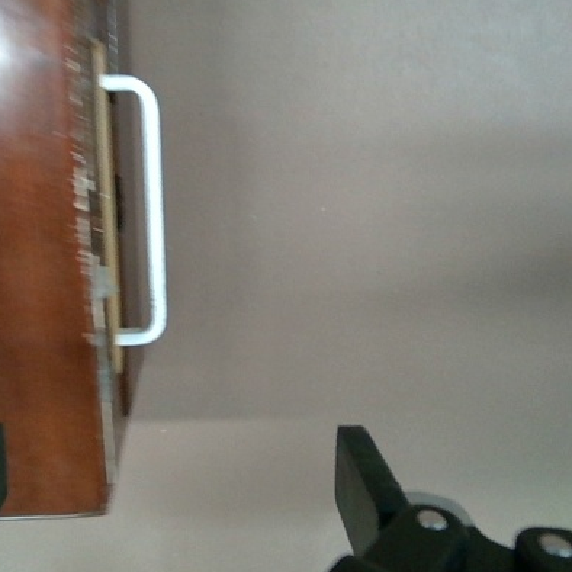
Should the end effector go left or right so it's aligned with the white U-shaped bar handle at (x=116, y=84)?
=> Left
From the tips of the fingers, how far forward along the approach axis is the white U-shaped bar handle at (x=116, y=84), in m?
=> 0.178 m
